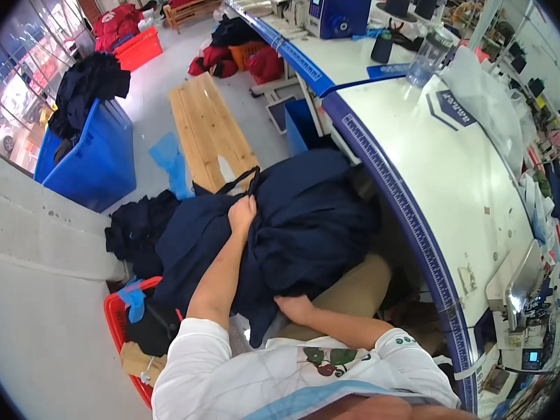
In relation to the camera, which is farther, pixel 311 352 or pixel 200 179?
pixel 200 179

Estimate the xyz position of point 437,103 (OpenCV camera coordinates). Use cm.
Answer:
(47.7, -32.2, 45.9)

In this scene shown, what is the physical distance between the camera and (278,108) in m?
1.325

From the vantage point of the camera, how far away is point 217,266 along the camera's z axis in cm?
40.1

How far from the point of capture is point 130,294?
73.6 centimetres

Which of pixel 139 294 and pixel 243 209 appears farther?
pixel 139 294

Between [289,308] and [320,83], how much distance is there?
58.0 cm

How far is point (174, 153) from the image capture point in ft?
4.203

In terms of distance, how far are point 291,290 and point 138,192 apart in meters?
1.267

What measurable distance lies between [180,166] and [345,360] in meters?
1.353

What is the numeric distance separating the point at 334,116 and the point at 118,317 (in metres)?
1.261

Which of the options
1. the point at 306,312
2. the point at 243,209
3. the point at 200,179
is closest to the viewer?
the point at 306,312

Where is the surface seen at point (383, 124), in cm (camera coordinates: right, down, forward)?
(26.1, -21.5, 46.8)

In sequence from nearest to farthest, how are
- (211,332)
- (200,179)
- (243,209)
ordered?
(211,332) < (243,209) < (200,179)

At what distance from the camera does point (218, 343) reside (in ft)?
0.859

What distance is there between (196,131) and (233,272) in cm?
62.5

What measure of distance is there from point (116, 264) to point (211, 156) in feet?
2.829

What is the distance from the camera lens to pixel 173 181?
1249 mm

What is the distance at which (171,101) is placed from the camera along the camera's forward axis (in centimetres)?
87.3

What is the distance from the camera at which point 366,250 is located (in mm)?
541

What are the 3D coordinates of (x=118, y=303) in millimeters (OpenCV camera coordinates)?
(-837, 487, 798)

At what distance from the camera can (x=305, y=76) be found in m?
0.521

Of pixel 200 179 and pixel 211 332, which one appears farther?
pixel 200 179
